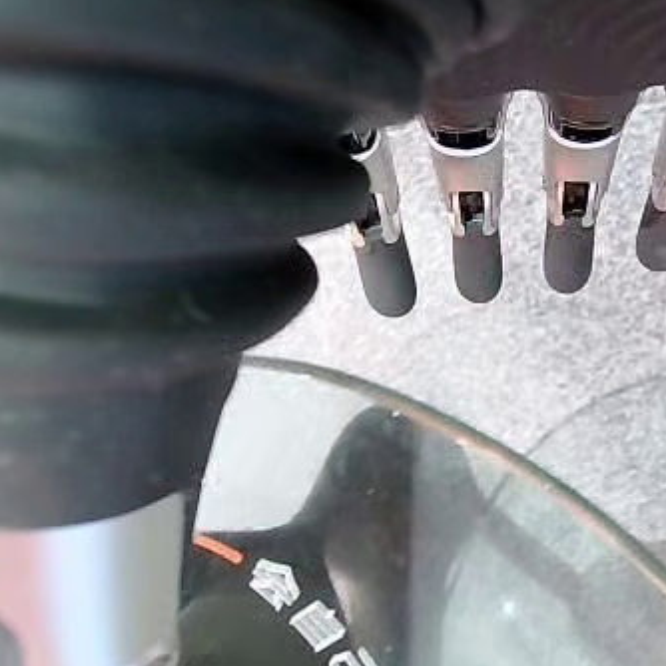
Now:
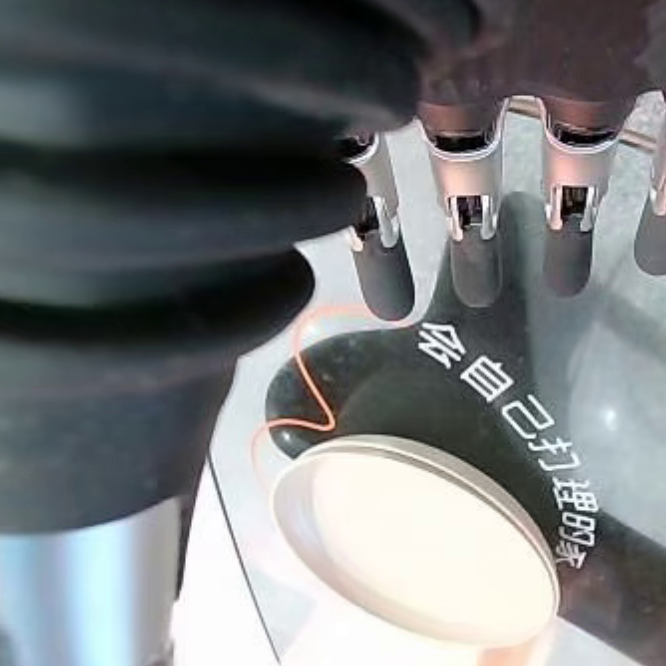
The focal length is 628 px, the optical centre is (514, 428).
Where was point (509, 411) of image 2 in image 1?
[335, 665]
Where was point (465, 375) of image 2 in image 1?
[294, 621]
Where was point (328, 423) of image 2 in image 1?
hidden
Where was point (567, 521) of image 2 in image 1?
out of view
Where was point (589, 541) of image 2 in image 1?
out of view
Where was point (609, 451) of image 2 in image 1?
out of view
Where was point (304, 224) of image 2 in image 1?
on the gripper
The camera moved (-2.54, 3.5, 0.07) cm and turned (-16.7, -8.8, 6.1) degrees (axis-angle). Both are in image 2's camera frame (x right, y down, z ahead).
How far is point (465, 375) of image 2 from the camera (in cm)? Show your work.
Same point in image 1: (294, 621)
Lens distortion: small
With the camera's turn undone = (294, 621) rotated by (16.7, 8.8, -6.1) degrees = (416, 444)
Disparity in y = 444 - 375 = 69 px
Pixels from centre = 444 - 428 = 16 px
Depth = (focal length · move down - pixels from centre · move ahead) / disparity = (628 · 3.5 - 16 · 0.07) / 69 = (2198 - 1.12) / 69 = 2196.88 / 69 = 31.8 cm
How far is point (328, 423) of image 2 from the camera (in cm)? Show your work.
Same point in image 1: hidden, so can't triangulate
Depth by eye ≈ 39.5 cm
